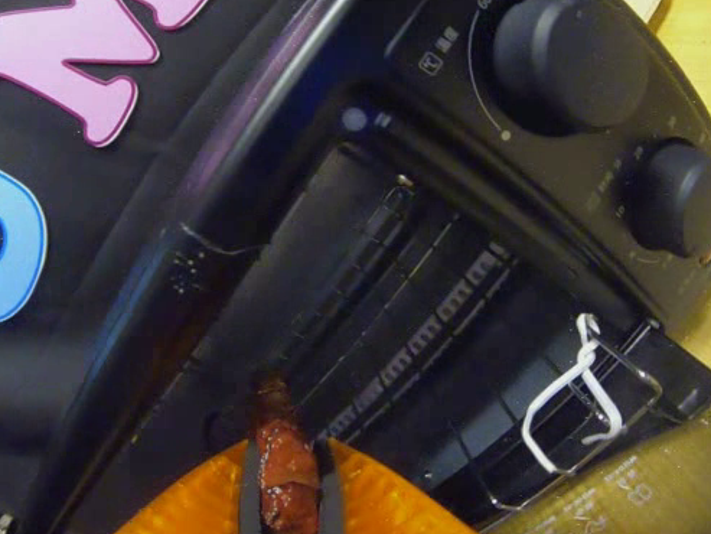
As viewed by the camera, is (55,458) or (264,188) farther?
(55,458)

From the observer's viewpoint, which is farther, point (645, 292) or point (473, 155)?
point (645, 292)

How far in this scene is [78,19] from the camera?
1.616ft

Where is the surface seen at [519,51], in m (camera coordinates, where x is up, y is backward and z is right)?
(0.052, -0.088, 0.037)

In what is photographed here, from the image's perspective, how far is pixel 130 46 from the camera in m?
0.532

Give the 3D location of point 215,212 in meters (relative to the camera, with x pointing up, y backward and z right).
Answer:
(0.013, -0.095, -0.029)

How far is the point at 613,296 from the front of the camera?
0.145 metres

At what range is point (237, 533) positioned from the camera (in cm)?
8.5

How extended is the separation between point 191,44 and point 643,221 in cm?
62.8

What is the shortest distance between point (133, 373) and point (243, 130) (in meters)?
0.076

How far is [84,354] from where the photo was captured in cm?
65.5

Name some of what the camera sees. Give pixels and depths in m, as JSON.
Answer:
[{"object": "toaster oven", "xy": [501, 188], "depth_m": 0.113}]

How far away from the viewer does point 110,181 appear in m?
0.591

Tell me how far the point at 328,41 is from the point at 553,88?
49mm

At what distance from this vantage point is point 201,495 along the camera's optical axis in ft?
0.325

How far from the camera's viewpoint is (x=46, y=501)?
13.7 cm

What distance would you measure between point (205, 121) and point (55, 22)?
0.295 metres

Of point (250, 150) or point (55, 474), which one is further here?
point (55, 474)
